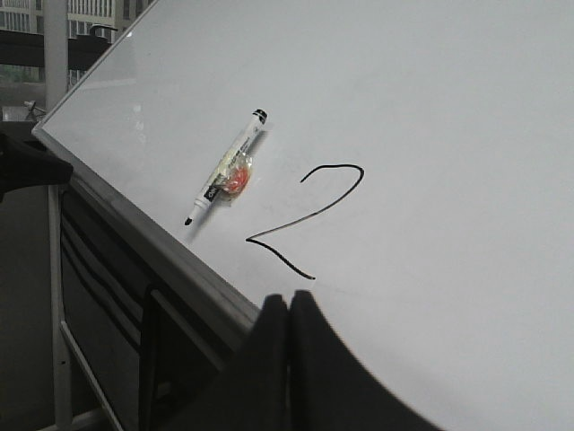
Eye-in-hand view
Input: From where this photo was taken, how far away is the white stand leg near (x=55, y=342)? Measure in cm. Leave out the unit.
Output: 99.8
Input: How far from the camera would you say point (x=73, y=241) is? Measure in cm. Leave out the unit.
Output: 76.9
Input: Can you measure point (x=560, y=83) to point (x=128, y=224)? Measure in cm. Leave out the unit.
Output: 43.0
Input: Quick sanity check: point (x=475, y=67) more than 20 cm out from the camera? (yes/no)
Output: yes
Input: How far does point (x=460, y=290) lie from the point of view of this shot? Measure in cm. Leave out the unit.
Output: 27.8
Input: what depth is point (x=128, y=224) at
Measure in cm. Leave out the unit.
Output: 49.4
